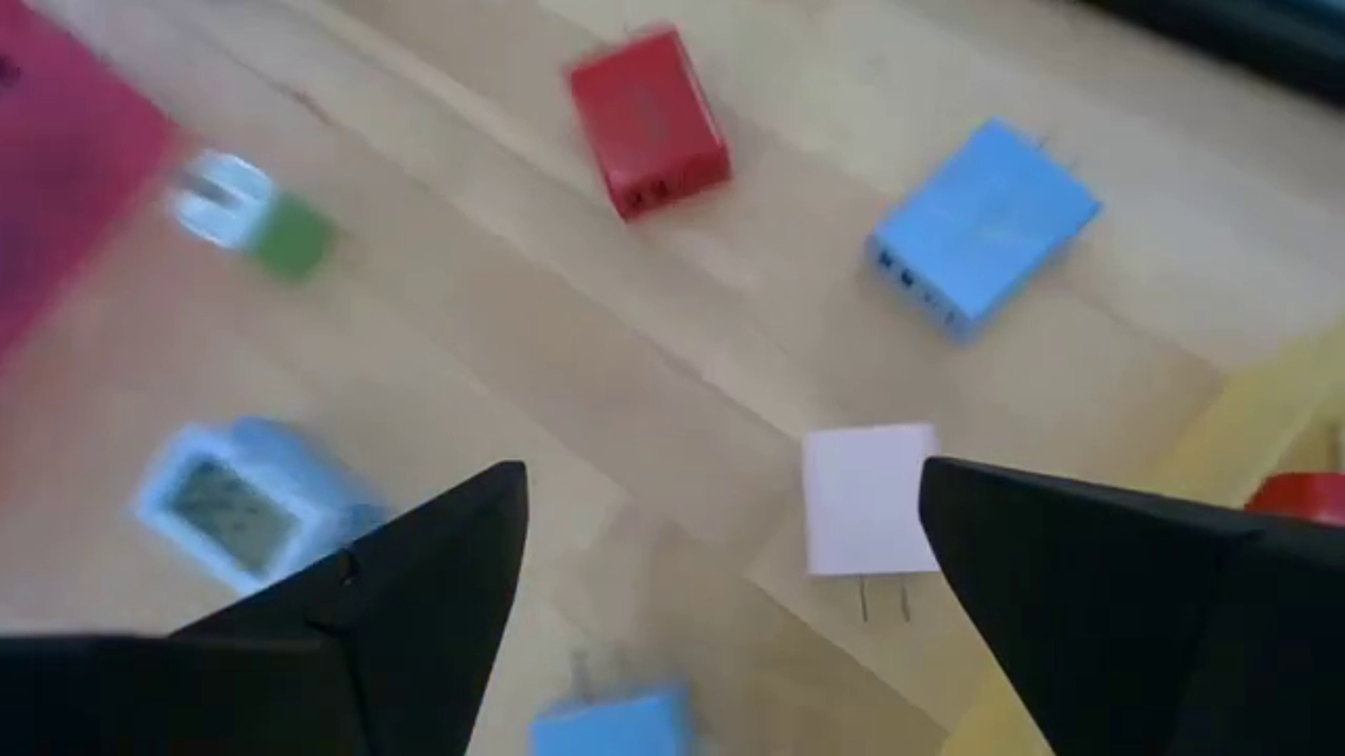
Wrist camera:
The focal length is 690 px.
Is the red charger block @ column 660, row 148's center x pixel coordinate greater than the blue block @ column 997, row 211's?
no
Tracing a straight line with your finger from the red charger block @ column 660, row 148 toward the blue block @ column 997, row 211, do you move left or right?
right
